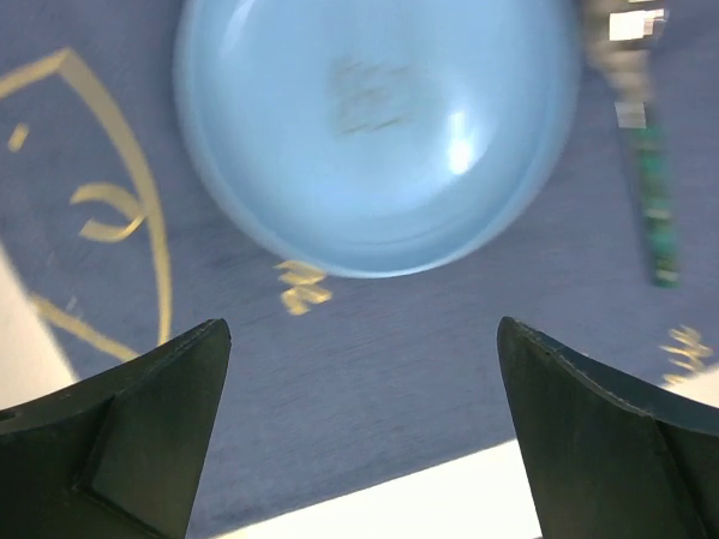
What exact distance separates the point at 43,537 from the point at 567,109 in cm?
30.1

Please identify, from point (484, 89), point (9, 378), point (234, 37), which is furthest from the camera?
point (9, 378)

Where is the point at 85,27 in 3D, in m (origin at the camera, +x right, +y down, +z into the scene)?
(-0.140, -0.124, 0.238)

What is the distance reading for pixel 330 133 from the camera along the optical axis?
0.266 meters

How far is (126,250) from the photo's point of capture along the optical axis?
0.274 metres

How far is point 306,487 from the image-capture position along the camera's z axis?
33.5cm

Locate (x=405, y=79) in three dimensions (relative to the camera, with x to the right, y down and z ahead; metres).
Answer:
(0.026, -0.106, 0.262)

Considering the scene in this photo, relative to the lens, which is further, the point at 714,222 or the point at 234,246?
the point at 714,222

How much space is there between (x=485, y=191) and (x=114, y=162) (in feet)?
0.694

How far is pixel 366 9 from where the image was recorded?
0.817 feet

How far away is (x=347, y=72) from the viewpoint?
0.846 ft

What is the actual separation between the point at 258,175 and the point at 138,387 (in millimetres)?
186

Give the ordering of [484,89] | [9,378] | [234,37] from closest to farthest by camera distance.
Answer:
1. [234,37]
2. [484,89]
3. [9,378]

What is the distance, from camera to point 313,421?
32.1 cm

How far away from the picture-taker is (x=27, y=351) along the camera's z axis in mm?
286

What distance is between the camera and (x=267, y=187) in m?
0.264

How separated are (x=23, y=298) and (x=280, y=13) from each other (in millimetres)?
222

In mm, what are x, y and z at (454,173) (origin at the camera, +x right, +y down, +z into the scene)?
(56, -57, 279)

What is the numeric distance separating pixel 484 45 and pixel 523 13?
0.080 ft

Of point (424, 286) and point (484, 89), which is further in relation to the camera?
point (424, 286)

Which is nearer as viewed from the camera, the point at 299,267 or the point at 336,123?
the point at 336,123

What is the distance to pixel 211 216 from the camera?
0.274 metres

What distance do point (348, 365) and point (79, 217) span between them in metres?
0.185
